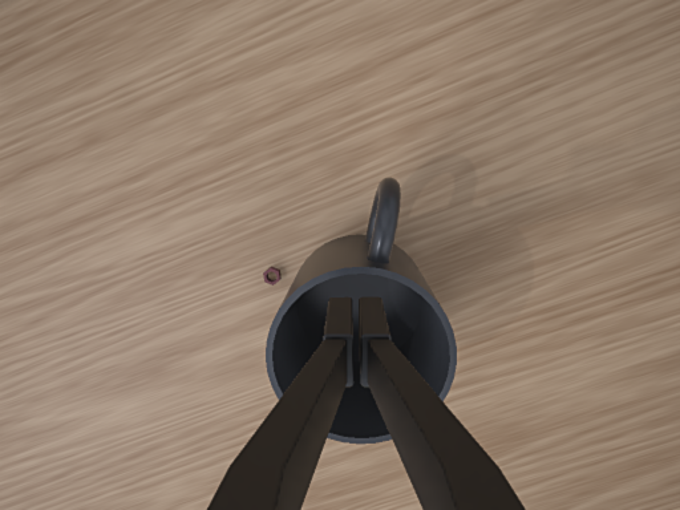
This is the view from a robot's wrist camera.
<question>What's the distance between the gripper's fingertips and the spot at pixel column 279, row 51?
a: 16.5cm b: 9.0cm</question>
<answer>a</answer>
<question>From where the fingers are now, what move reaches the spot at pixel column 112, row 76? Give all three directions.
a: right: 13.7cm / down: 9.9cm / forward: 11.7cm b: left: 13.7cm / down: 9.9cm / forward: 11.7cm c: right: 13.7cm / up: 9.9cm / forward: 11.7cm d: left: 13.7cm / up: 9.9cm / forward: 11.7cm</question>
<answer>d</answer>
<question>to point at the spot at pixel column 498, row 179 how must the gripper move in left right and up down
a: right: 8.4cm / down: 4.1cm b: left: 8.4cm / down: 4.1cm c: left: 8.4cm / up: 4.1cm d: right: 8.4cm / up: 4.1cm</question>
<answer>d</answer>
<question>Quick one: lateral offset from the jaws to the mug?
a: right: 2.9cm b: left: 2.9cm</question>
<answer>a</answer>
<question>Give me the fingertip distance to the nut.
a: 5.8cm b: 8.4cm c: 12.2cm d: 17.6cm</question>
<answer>c</answer>
